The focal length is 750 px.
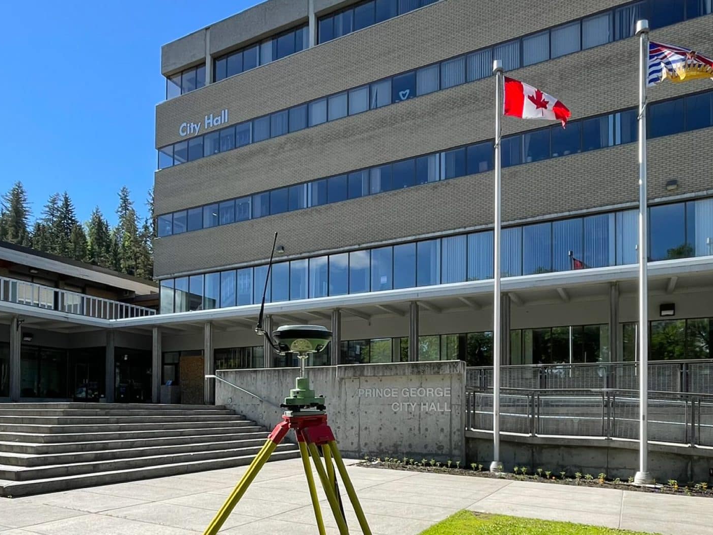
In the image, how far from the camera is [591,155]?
22696 mm

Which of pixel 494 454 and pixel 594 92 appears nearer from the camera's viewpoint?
pixel 494 454

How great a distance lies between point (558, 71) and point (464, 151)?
392cm

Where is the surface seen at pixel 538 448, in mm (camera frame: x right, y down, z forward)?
(3573, 3542, 14661)

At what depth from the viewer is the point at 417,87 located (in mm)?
26851

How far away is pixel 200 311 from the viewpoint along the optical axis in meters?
28.4

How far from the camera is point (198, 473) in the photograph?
14029 mm

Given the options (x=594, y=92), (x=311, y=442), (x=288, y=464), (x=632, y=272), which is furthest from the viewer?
(x=594, y=92)

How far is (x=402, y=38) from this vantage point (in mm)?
27474

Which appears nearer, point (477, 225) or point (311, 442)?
point (311, 442)

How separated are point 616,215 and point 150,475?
1527 centimetres

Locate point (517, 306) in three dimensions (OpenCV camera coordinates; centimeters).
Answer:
(512, 125, 2370)

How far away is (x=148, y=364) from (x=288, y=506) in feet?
87.3

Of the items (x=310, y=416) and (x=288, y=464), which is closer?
(x=310, y=416)

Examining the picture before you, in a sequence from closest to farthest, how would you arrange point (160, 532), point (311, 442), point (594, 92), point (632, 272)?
point (311, 442) → point (160, 532) → point (632, 272) → point (594, 92)

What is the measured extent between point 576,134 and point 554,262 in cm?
401

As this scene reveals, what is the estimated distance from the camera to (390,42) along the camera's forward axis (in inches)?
1093

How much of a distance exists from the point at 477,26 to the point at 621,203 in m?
8.20

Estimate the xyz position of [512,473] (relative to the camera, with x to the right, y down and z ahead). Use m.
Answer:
(3.06, 4.04, 14.67)

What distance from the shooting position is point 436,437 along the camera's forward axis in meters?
15.7

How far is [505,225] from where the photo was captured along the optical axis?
24.2 meters

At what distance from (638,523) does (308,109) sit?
76.2ft

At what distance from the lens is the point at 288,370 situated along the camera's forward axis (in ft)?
61.0
